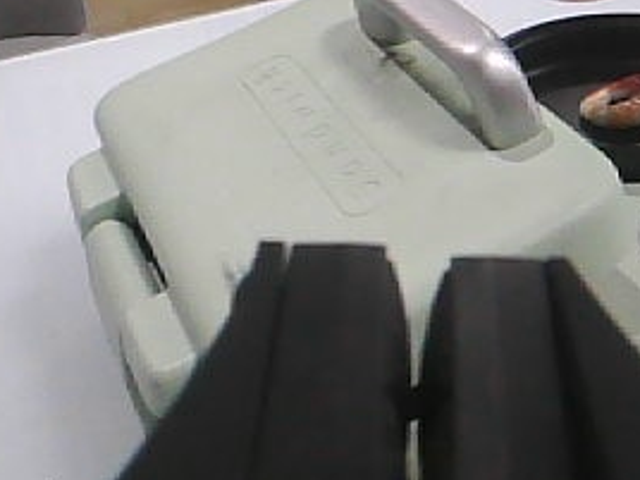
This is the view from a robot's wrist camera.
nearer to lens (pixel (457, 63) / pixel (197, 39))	pixel (457, 63)
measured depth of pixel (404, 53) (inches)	20.6
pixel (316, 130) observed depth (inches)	19.6
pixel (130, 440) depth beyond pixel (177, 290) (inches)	2.8
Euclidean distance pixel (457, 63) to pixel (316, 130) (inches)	3.1
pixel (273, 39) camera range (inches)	22.5
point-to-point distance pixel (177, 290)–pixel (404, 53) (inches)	5.9
